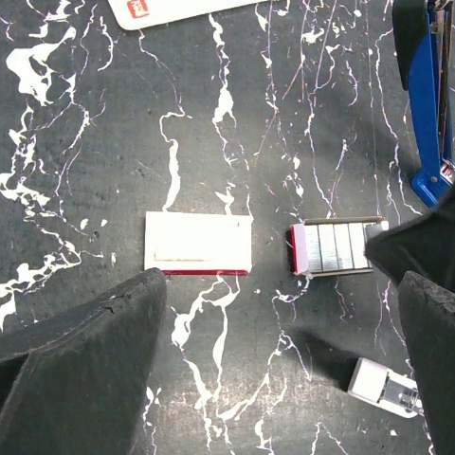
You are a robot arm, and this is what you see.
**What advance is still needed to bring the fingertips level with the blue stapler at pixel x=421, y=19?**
16.6 cm more.

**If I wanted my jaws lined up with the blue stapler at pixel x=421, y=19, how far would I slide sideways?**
Something like 8.1 cm to the right.

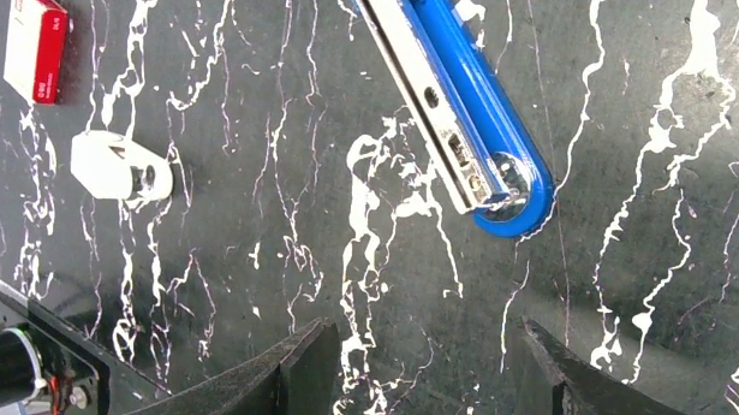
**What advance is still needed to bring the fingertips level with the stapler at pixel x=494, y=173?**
7.7 cm more.

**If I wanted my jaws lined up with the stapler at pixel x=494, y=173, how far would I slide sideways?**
Something like 2.7 cm to the right.

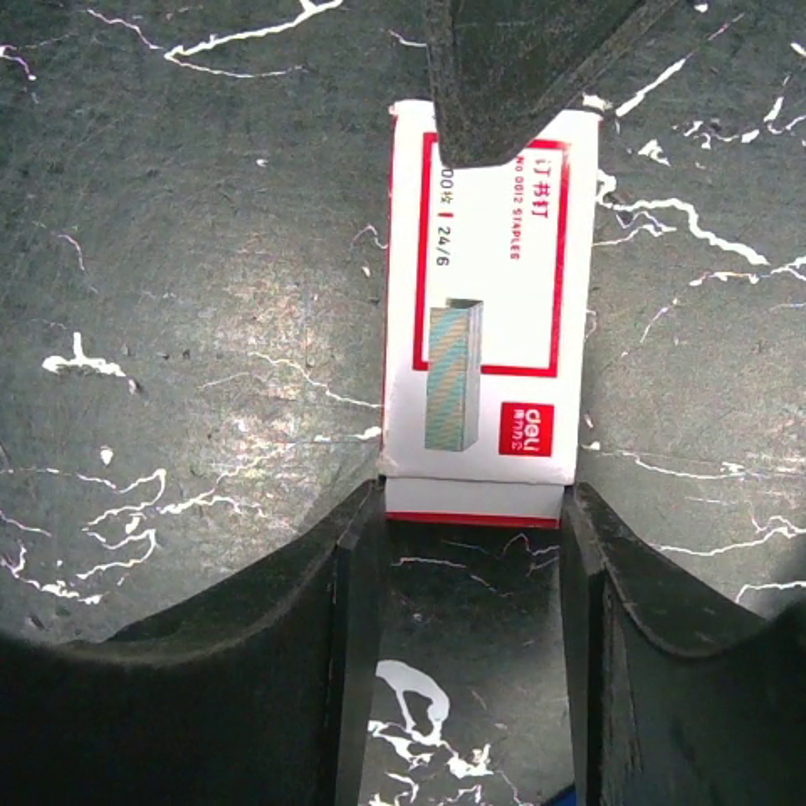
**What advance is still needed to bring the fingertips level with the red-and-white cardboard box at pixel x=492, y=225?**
2.8 cm more.

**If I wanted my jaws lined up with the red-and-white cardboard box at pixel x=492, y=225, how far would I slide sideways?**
Something like 0.5 cm to the right.

